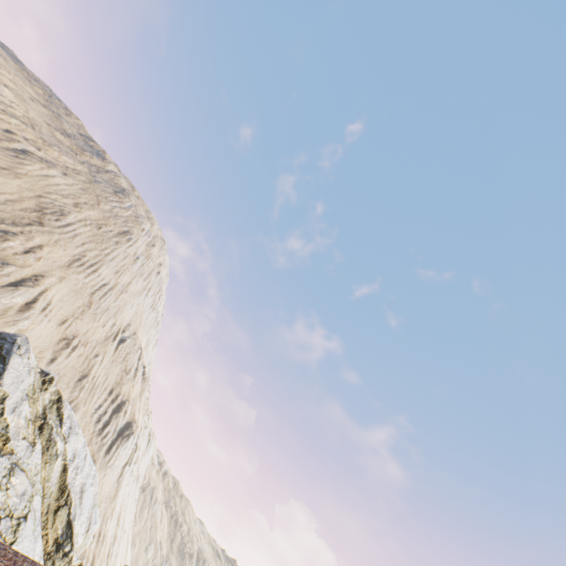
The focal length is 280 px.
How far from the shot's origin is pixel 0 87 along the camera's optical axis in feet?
128

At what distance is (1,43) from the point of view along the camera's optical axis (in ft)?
200

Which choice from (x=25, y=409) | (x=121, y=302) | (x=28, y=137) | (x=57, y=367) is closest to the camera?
(x=25, y=409)

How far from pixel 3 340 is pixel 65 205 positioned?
36.3 m

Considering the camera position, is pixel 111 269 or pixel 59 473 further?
pixel 111 269

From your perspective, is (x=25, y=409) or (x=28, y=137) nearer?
(x=25, y=409)

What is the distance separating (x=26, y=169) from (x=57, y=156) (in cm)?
1217

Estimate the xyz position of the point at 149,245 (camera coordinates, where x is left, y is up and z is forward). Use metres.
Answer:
(32.84, 9.21, 69.38)

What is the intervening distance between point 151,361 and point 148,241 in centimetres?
3068

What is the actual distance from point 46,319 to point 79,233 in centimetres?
1627

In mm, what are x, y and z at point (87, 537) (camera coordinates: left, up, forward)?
(10788, -14003, 15586)

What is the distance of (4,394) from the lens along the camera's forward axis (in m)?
12.7

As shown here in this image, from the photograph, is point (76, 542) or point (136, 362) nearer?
point (76, 542)

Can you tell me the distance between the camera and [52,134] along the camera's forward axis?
49781 mm

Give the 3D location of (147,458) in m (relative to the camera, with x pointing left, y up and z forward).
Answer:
(34.60, -44.74, 72.12)

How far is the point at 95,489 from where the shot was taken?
17125 mm

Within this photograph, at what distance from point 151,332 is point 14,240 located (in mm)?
44411

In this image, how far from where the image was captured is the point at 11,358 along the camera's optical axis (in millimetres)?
13664

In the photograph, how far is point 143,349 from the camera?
62.9 m

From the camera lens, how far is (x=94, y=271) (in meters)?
44.8

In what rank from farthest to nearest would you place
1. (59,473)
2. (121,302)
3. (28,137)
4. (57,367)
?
(121,302) → (28,137) → (57,367) → (59,473)

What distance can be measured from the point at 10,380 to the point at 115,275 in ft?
138

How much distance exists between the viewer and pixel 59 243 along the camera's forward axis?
38.6 m
